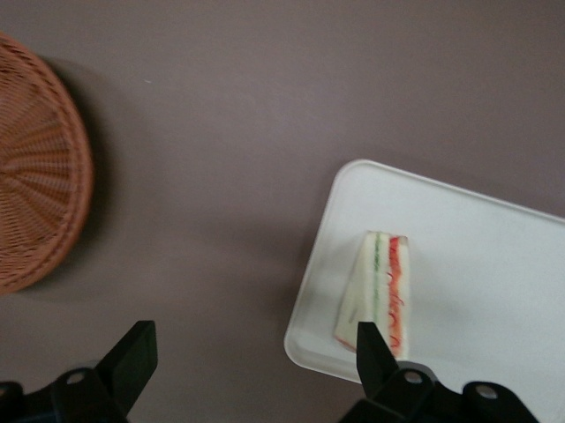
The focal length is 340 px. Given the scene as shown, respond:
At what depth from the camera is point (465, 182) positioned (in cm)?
39.6

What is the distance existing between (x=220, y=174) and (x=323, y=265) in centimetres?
16.6

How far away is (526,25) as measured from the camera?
1.213ft

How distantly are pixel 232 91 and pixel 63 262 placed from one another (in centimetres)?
30.0

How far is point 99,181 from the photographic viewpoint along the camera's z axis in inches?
16.20

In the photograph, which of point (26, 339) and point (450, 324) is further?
point (26, 339)

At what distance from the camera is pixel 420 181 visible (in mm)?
395

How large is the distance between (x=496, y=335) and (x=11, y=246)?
60.4 cm

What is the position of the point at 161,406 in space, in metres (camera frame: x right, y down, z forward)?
(-0.165, 0.255, 0.454)

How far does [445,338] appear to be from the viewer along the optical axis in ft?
1.378

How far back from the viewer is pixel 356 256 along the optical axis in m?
0.412

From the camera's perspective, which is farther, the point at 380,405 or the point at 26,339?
the point at 26,339

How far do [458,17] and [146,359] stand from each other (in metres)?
0.437

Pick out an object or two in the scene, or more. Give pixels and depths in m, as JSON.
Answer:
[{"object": "tray", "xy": [477, 274], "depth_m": 0.407}]

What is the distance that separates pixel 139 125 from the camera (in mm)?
401

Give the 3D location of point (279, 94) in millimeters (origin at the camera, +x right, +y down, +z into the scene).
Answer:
(-6, -139, 391)

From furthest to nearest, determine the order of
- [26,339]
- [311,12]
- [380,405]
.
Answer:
[26,339]
[311,12]
[380,405]

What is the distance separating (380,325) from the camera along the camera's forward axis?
1.101ft
